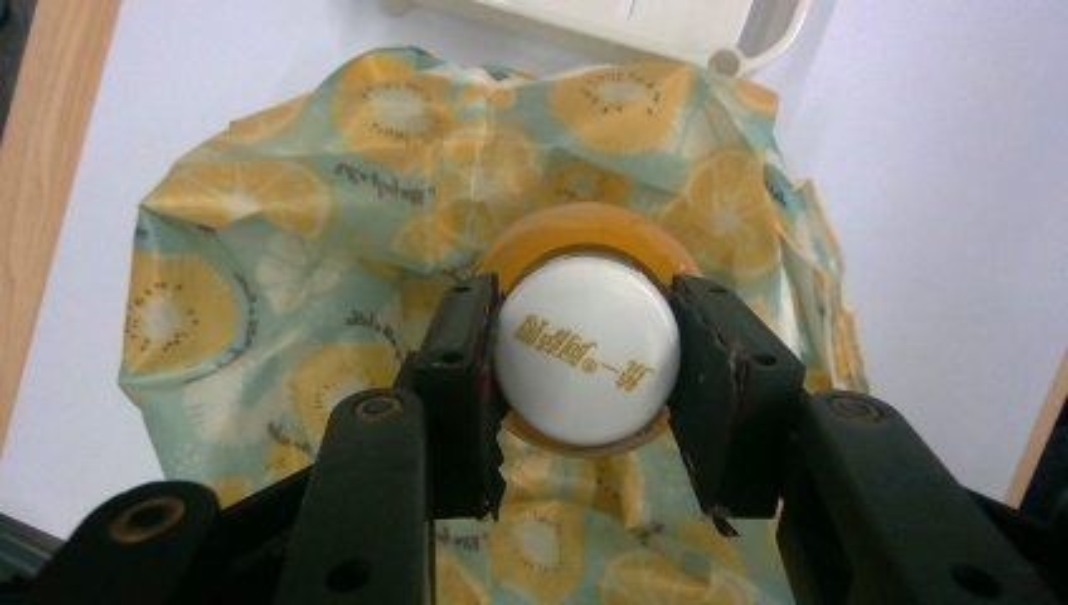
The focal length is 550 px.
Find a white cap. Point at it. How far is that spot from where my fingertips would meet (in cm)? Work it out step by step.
Where the fingertips would meet: pixel (580, 339), depth: about 11.4 cm
White cap: pixel (588, 331), depth: about 9.0 cm
Forward = object depth - fingertip depth = 9.0 - 11.4 = -2.4 cm
Right of the fingertips: about -0.1 cm
Down from the fingertips: about -0.3 cm
Distance = sqrt(forward^2 + right^2 + down^2) = sqrt((-2.4)^2 + (-0.1)^2 + (-0.3)^2) = 2.4 cm
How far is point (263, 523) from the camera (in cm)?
6.6
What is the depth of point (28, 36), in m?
0.324
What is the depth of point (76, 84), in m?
0.317
